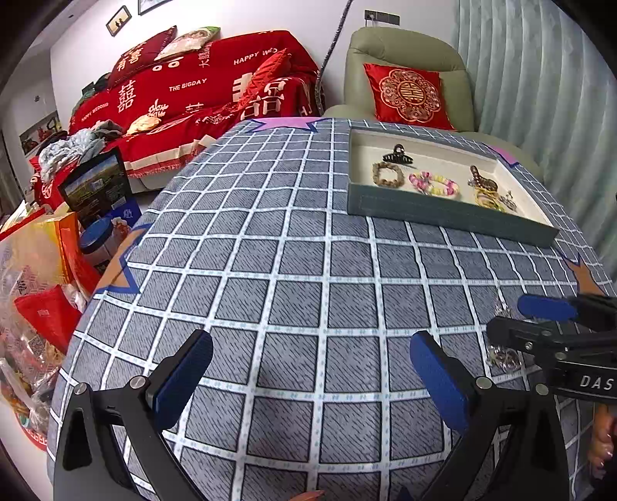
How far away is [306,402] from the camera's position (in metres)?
0.118

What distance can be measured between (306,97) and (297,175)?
759mm

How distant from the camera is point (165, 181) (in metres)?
1.097

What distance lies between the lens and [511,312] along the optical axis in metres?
0.148

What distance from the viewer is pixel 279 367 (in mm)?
133

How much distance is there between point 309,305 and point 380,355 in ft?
0.193

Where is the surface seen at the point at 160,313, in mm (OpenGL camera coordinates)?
(-117, -38, -156)

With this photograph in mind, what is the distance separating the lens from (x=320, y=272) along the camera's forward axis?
0.182 m

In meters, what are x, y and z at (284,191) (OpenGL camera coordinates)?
(-0.030, 0.081, -0.259)

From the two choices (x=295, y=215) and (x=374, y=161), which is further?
(x=374, y=161)

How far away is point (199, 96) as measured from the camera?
3.845 ft

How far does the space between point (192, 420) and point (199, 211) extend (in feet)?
0.693

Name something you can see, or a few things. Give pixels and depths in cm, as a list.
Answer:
- red cushion [409,93]: 83.7 cm
- red sofa [193,93]: 115.5 cm

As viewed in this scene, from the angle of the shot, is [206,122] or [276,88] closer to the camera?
[276,88]

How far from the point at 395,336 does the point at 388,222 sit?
0.118 meters

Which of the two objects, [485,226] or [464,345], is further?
[485,226]

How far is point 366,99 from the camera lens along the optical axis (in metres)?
0.957

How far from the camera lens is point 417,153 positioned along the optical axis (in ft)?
1.143
